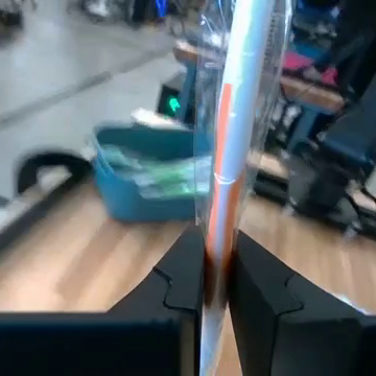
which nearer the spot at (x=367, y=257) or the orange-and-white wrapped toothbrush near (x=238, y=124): the orange-and-white wrapped toothbrush near (x=238, y=124)
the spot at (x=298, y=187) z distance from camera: 60.2 centimetres
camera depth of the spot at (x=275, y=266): 7.6 centimetres
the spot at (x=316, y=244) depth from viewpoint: 52.2 centimetres
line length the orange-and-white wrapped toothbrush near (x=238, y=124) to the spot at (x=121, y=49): 500.0 centimetres
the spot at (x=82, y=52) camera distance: 407.0 centimetres
